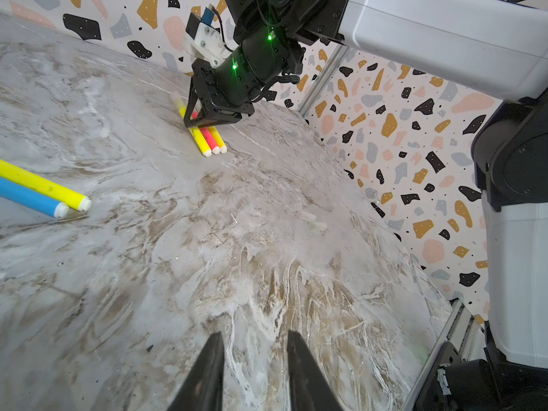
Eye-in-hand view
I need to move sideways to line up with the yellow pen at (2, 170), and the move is 238 mm to the left.
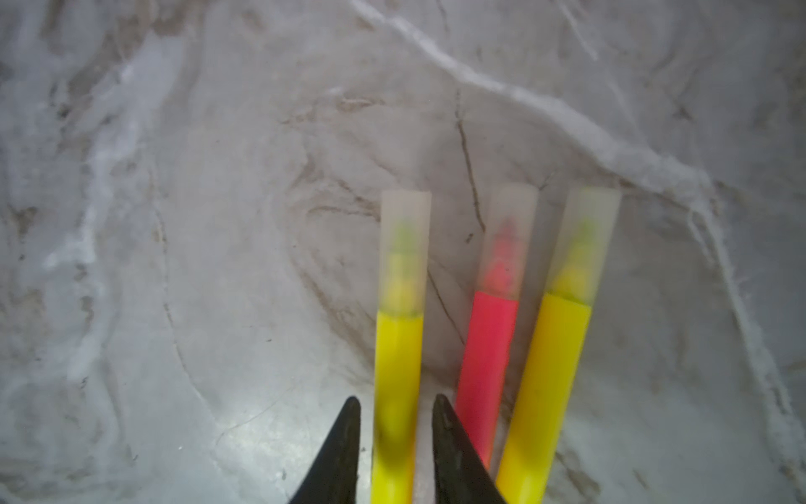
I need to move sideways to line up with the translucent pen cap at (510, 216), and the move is 43 mm to the right.
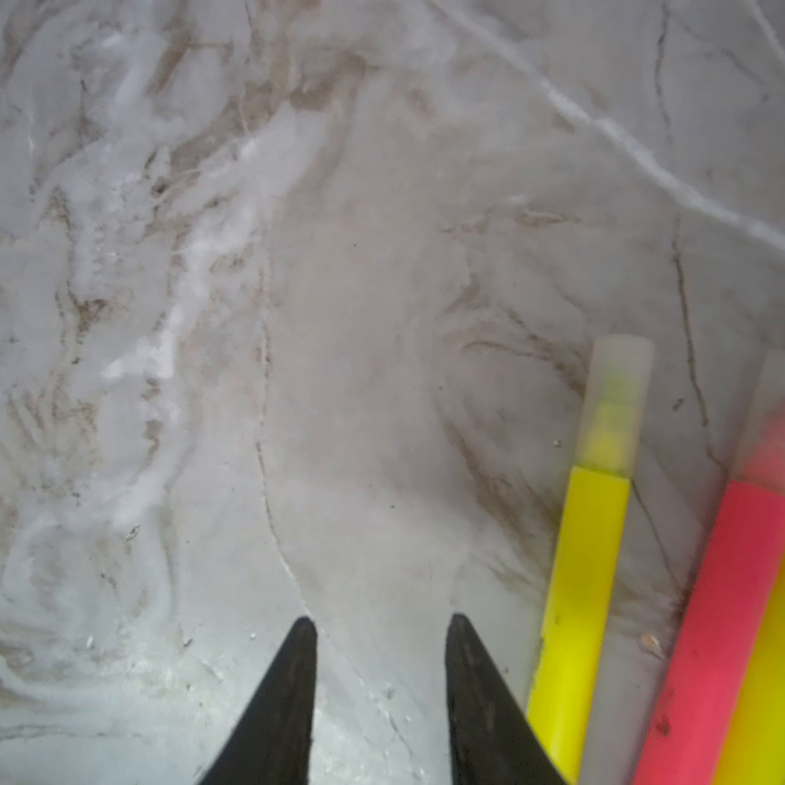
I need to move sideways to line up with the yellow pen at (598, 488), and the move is 62 mm to the right.
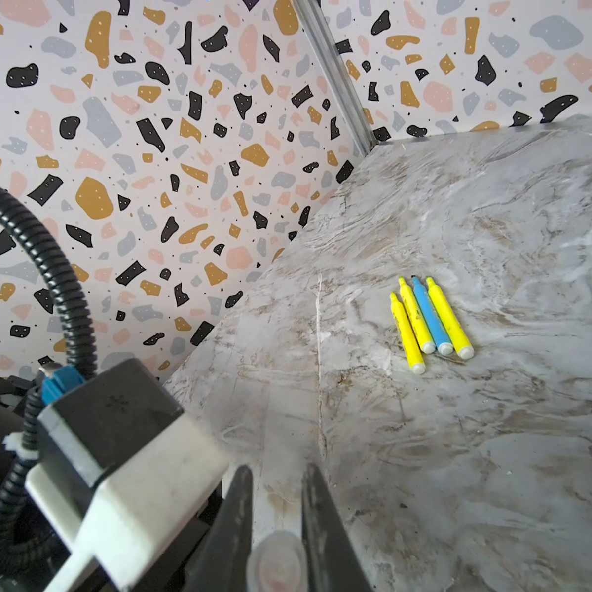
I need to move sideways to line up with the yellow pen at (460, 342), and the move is 193 mm to the right.
